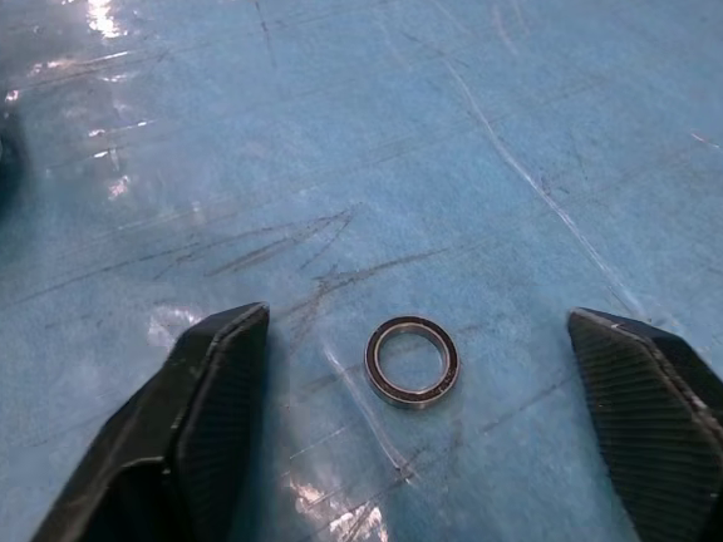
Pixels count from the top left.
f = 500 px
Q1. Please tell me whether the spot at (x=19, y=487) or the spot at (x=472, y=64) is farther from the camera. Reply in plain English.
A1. That would be the spot at (x=472, y=64).

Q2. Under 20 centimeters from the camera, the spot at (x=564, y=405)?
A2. Yes.

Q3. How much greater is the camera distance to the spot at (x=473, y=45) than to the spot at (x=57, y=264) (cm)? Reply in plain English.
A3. By about 6.0 centimeters.

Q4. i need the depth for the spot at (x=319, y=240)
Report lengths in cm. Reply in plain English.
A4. Roughly 12.6 centimeters.

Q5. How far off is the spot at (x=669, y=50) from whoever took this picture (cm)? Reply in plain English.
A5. It's 18.7 centimeters away.

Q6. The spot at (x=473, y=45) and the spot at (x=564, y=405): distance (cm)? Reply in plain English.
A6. 13.3 centimeters

